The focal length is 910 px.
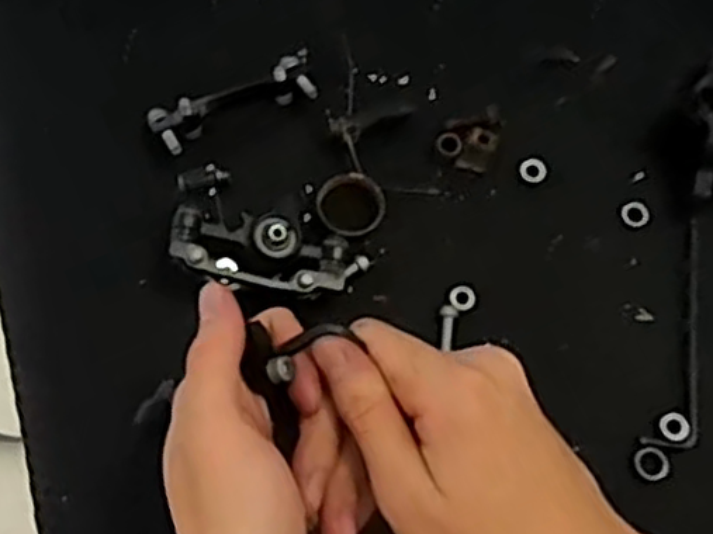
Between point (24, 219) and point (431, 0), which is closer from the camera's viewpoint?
point (24, 219)

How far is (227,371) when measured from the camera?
1.021 feet

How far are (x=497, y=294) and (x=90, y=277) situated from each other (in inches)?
7.67

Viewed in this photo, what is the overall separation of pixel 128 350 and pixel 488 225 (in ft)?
0.603

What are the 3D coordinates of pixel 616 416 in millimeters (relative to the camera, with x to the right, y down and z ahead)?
(114, 66, 429)

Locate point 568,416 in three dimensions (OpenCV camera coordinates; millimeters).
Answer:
(94, 66, 428)

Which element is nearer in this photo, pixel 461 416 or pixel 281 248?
pixel 461 416

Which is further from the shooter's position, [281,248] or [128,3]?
[128,3]

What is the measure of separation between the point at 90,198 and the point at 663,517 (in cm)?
29.8

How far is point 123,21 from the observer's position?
46.7 centimetres

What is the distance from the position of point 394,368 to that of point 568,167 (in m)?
0.189

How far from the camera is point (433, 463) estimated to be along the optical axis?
316 millimetres

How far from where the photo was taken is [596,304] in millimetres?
447

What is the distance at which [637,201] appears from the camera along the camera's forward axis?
45.9cm

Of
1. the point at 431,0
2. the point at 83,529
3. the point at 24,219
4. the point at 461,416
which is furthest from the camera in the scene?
the point at 431,0

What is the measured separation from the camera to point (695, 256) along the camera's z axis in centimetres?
45.2

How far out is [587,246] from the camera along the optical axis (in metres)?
0.455

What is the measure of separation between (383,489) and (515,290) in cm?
15.7

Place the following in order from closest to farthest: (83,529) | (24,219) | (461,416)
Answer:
1. (461,416)
2. (83,529)
3. (24,219)

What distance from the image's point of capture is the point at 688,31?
485mm

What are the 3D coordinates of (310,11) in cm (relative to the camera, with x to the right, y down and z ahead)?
(-2.5, -13.7, 48.1)

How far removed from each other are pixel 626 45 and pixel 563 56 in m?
0.033

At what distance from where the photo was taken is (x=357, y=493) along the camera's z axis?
332 millimetres
